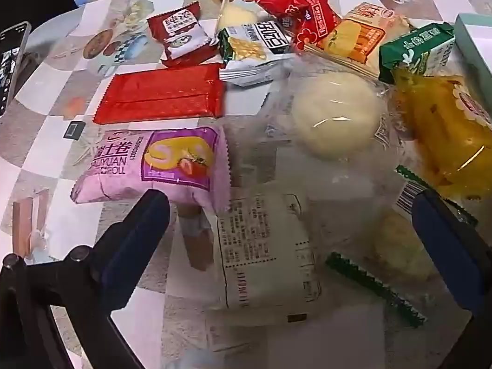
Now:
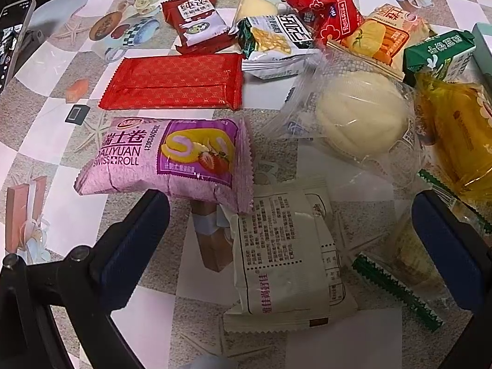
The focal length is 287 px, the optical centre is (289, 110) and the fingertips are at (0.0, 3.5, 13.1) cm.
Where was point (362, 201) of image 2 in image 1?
[338, 200]
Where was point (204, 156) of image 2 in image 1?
[183, 162]
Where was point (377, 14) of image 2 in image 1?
[353, 14]
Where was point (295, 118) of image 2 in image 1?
[272, 121]
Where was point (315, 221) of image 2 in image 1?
[290, 220]
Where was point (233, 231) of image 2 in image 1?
[213, 232]
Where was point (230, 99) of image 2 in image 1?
[212, 108]
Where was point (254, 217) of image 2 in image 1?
[232, 218]
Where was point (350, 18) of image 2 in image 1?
[326, 20]
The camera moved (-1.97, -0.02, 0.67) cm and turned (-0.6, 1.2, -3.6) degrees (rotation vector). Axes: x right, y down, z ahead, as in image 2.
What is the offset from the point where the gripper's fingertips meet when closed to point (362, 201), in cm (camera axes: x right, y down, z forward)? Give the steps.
In image 1: (338, 200)
Lens distortion: small
Corrected for the turn = (338, 200) rotated by (0.6, -1.2, 3.6) degrees = (326, 199)
Parallax in x = 326 - 362 = -36 px
Pixels from centre = 326 - 289 = 37 px
Depth = (focal length · move right - pixels from centre · move ahead) / parallax = (287 · (-1.97) - 37 · 0.67) / (-36) = (-565.39 - 24.79) / (-36) = -590.18 / (-36) = 16.4 cm
Right of the camera ≈ 4.4 cm
Down from the camera ≈ 5.5 cm
From the fingertips = (right, down, depth) - fingertips = (4.4, 5.5, 16.4) - (0.0, 3.5, 13.1) = (4.4, 2.0, 3.3) cm
If I closed now, would that point be between the fingertips? no
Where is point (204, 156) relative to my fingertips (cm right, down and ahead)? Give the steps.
In image 1: (183, 162)
Lens distortion: too large to triangulate
Depth by eye ≈ 13.9 cm
Right of the camera ≈ -4.3 cm
Down from the camera ≈ 2.3 cm
From the fingertips = (right, down, depth) - fingertips = (-4.3, 2.3, 13.9) - (0.0, 3.5, 13.1) = (-4.3, -1.2, 0.8) cm
If I closed now, would that point be between the fingertips? maybe
